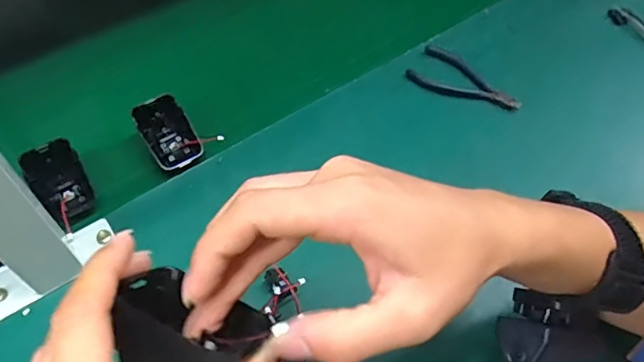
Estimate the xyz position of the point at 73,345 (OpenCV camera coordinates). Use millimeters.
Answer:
(-91, 60, 181)

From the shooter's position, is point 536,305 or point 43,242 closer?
point 536,305

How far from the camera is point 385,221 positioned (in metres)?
0.198

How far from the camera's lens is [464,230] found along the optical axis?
218 millimetres

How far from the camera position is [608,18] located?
2.340 feet

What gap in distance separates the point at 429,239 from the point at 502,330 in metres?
0.128

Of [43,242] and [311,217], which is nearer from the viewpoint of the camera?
[311,217]

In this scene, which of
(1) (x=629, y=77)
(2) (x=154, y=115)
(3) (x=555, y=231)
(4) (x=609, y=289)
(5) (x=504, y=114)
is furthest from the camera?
(1) (x=629, y=77)

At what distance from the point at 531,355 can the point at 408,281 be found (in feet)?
0.420

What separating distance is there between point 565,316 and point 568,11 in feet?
1.839

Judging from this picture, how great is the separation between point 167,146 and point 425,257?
35.6cm

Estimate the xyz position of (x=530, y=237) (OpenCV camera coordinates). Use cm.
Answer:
(9.8, 2.7, 23.4)

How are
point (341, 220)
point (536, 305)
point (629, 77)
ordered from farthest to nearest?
1. point (629, 77)
2. point (536, 305)
3. point (341, 220)

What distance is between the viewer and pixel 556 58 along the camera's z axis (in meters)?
0.695

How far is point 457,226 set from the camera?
0.217 meters

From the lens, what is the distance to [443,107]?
0.559 m

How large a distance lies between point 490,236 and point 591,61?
582 mm

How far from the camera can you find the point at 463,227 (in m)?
0.219

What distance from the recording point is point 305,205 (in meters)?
0.195

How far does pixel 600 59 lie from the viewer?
68.9 centimetres

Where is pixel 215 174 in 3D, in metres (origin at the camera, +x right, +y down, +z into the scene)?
(-0.101, -0.006, 0.471)

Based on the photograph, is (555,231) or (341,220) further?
(555,231)

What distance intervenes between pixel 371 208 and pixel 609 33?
67.6cm
